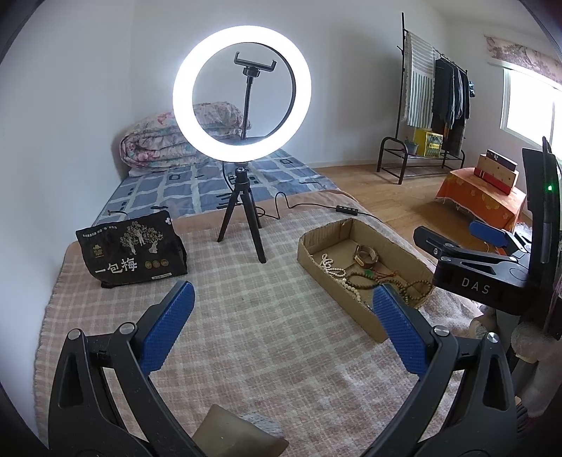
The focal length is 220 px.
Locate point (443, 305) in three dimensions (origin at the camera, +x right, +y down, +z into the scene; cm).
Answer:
(34.0, 17.7, 33.5)

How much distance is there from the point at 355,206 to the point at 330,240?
24.4 centimetres

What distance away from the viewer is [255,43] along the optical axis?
10.45 inches

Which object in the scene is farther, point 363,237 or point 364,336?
point 363,237

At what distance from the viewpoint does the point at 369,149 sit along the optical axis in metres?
2.096

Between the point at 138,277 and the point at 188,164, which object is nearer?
the point at 138,277

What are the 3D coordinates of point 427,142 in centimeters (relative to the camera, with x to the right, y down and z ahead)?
(149.0, -80.8, 173.0)

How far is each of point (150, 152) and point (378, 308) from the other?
1211 millimetres

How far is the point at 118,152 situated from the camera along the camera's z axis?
3.045 feet

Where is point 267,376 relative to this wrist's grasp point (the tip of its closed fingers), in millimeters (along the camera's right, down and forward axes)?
(-20, 189, 125)

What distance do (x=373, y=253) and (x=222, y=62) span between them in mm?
1609

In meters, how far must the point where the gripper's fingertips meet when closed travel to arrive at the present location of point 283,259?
0.348

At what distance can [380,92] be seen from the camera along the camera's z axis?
69.65 inches

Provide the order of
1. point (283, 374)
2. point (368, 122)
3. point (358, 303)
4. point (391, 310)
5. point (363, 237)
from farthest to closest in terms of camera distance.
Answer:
point (368, 122) → point (363, 237) → point (358, 303) → point (283, 374) → point (391, 310)

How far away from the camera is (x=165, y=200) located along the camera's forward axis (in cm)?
72.5

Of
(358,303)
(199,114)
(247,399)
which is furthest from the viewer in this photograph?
(199,114)

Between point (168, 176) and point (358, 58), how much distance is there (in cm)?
191.7

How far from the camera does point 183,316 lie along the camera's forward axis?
96mm

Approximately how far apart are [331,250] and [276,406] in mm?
356

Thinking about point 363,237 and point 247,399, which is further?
point 363,237

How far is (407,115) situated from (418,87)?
1.109 ft

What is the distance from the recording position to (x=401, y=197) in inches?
59.77

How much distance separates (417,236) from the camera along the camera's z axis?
167 millimetres

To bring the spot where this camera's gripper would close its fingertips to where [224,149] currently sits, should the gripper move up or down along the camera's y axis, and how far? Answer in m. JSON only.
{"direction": "up", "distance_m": 0.162}

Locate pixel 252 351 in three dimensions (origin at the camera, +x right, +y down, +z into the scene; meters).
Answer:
(-0.045, 0.201, 0.290)

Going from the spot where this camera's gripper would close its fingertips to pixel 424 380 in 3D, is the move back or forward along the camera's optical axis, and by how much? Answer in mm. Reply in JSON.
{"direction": "back", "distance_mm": 88}

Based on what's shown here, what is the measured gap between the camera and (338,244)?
50.9cm
